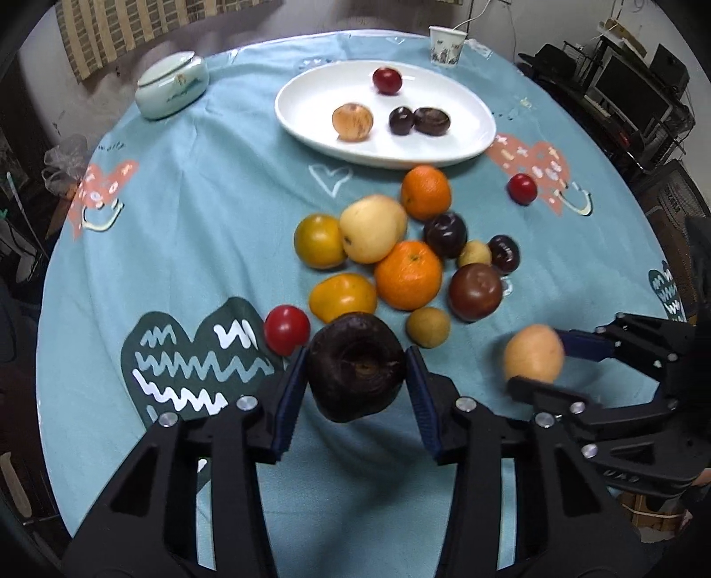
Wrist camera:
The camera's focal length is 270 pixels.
### Is the lidded ceramic dish near (x=172, y=85) further away from the camera than the orange near (x=409, y=274)? Answer yes or no.
Yes.

### The red cherry tomato near (x=287, y=329) is how far from the camera?
159 millimeters.

### Estimate the depth separation of the point at (x=481, y=80) relative to the white oval plate near (x=311, y=102).
81 millimeters.

### Looking at this photo, what's the depth of the point at (x=316, y=466)?
143 millimeters.

